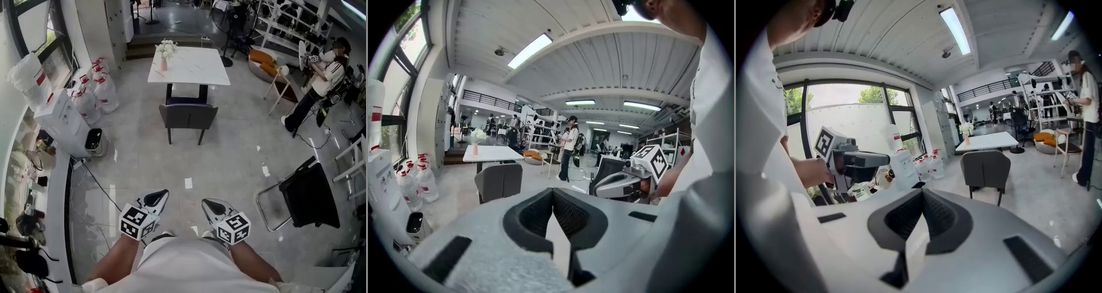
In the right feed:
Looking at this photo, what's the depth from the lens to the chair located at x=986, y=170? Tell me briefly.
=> Estimated at 0.59 meters.
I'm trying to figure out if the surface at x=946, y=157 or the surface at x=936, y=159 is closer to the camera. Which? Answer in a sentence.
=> That would be the surface at x=936, y=159.
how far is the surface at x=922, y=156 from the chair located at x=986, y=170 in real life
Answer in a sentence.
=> The distance is about 2.03 meters.
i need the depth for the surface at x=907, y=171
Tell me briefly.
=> About 1.40 meters from the camera.
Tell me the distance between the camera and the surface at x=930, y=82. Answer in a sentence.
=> I'd say 2.94 meters.
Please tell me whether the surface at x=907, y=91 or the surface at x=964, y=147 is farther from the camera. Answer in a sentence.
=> It would be the surface at x=907, y=91.
